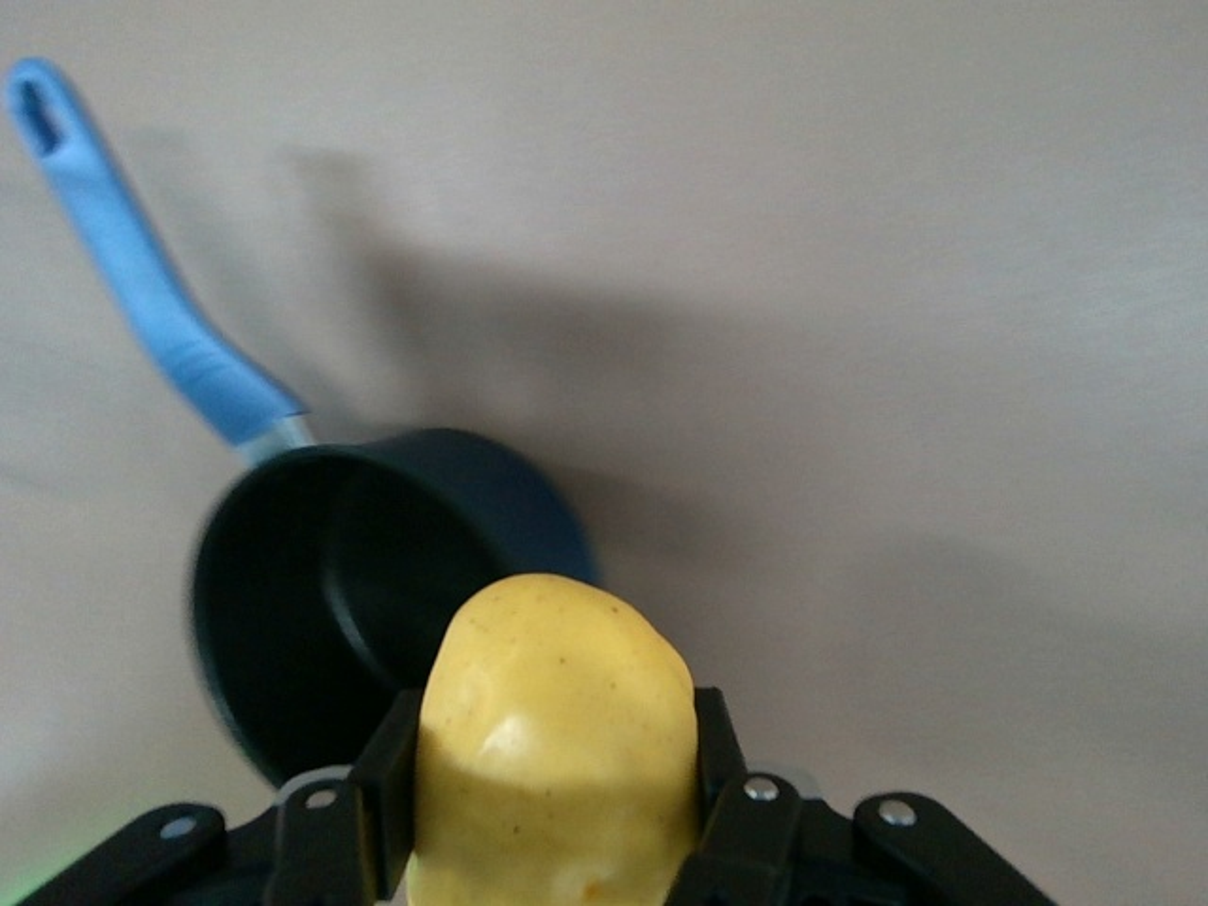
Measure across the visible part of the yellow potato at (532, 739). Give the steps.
Physical size ≈ 5.0 cm
Edge pixels: (419, 739), (695, 739)
Apparent size = 695 - 419 = 276 px
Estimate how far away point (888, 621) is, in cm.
29.8
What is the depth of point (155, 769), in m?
0.469
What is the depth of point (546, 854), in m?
0.118
